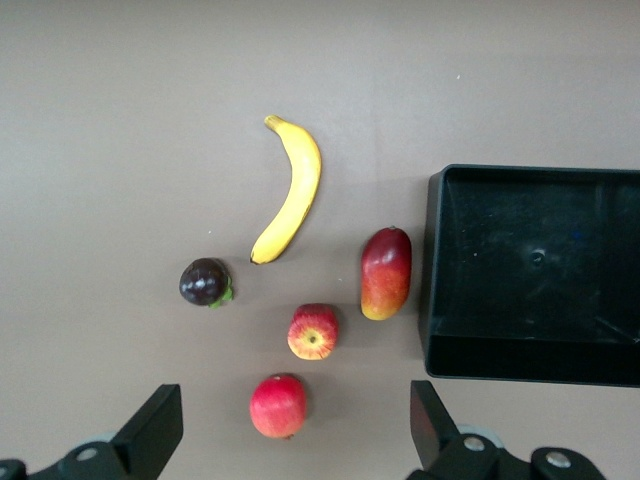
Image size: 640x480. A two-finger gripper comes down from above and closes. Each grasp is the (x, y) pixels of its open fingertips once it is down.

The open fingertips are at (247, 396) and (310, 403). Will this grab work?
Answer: Yes

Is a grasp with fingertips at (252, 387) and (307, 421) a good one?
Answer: Yes

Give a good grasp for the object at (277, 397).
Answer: [[247, 395], [310, 413]]

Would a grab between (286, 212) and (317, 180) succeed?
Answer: No

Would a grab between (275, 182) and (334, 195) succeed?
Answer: Yes

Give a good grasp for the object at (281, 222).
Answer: [[280, 193], [323, 199]]

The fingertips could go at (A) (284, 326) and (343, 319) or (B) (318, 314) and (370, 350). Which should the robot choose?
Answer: A

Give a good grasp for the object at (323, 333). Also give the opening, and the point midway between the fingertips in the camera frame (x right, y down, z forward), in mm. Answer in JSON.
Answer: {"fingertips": [[283, 328], [345, 329]], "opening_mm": 82, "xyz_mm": [-11, 111, 509]}

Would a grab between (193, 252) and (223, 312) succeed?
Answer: Yes

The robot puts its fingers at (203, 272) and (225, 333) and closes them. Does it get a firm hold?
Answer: No

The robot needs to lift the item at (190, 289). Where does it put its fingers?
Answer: [[192, 257], [221, 307]]

